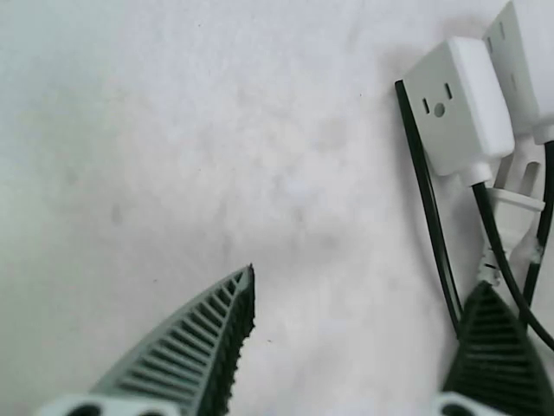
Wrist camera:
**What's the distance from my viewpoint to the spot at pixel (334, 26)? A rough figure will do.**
Depth: 16 centimetres.

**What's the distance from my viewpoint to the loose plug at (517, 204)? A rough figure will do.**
Depth: 14 centimetres.

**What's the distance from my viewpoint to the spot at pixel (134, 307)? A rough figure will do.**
Depth: 16 centimetres.

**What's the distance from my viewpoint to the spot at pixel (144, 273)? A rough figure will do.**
Depth: 16 centimetres.

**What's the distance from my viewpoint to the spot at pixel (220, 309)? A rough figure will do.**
Depth: 10 centimetres.

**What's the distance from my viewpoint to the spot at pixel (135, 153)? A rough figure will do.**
Depth: 16 centimetres.

